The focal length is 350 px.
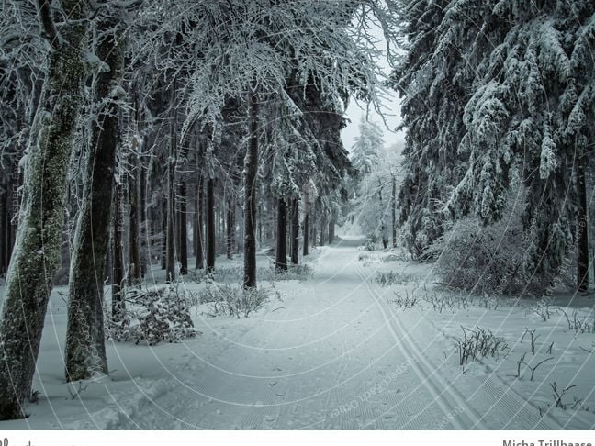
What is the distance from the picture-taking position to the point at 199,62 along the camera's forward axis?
529cm

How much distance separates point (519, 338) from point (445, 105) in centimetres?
1257

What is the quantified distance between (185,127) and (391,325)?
529cm

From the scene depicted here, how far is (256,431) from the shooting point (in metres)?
2.82

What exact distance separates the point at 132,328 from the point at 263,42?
506 cm

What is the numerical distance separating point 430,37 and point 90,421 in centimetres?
1518

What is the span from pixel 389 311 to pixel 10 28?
25.8 feet

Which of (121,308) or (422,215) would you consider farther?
(422,215)

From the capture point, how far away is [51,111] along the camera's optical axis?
315 cm

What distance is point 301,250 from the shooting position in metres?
33.1

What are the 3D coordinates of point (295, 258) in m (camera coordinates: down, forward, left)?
(2.08, 20.83, 0.11)

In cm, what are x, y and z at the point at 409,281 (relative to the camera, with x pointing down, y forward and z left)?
(217, 1304, -417)

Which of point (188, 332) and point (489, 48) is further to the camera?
point (489, 48)

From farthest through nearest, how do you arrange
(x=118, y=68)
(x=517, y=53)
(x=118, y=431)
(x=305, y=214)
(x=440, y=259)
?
(x=305, y=214), (x=440, y=259), (x=517, y=53), (x=118, y=68), (x=118, y=431)

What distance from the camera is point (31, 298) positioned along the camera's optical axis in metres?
3.08

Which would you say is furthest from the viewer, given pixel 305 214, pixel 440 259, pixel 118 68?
pixel 305 214

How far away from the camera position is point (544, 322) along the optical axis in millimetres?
5991

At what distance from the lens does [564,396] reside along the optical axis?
10.1 feet

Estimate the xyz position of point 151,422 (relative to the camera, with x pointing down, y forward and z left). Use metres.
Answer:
(1.81, 3.25, 1.32)

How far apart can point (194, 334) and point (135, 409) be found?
2963 mm

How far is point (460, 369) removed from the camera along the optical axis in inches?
161

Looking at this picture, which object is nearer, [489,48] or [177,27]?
[177,27]

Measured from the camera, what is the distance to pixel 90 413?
315cm
